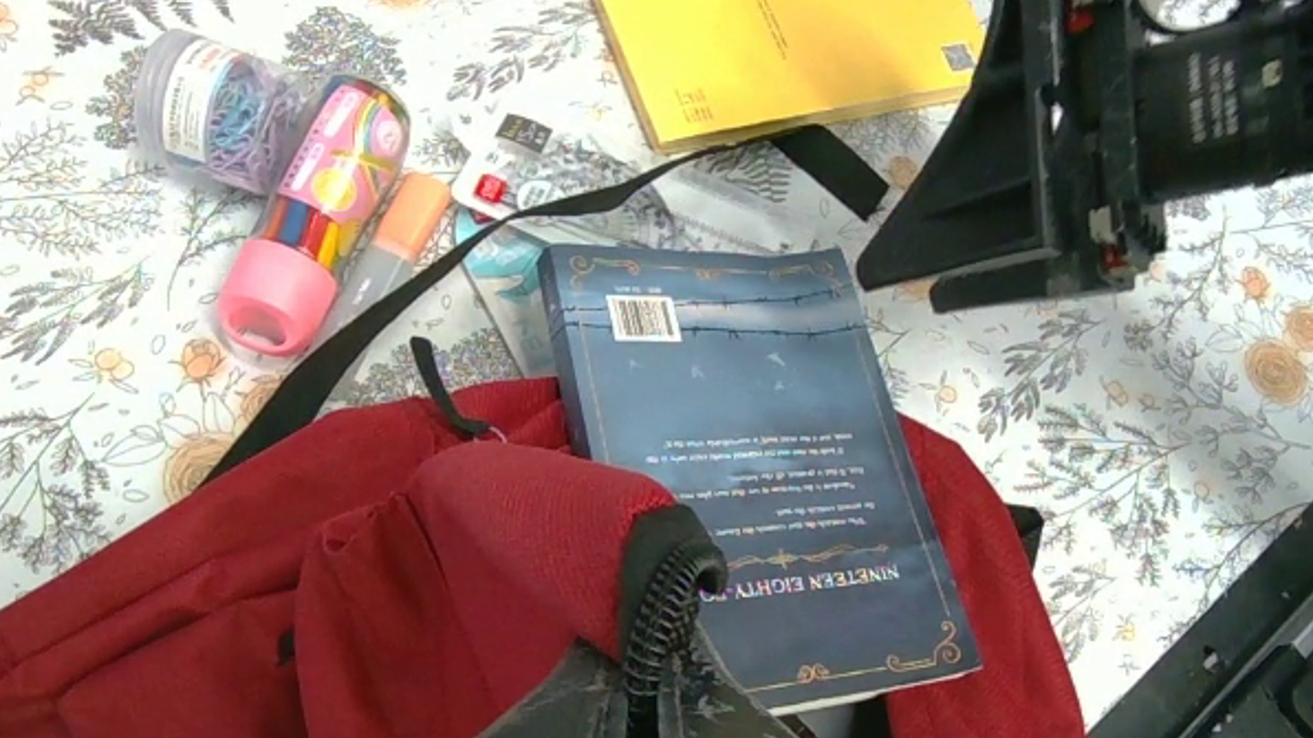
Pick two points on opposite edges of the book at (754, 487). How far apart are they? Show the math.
True size ≈ 21.1 cm
Endpoints: (675, 252), (828, 705)
Size in pixels = √((828 - 675)² + (705 - 252)²) = 478 px
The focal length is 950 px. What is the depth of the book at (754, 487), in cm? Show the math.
Distance from the camera = focal length · true size / size in pixels = 950 · 21.1 / 478 = 41.9 cm
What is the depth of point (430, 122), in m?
0.480
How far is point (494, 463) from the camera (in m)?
0.159
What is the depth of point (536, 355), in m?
0.450
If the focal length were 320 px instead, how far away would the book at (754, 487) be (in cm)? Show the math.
Distance from the camera = focal length · true size / size in pixels = 320 · 21.1 / 478 = 14.1 cm
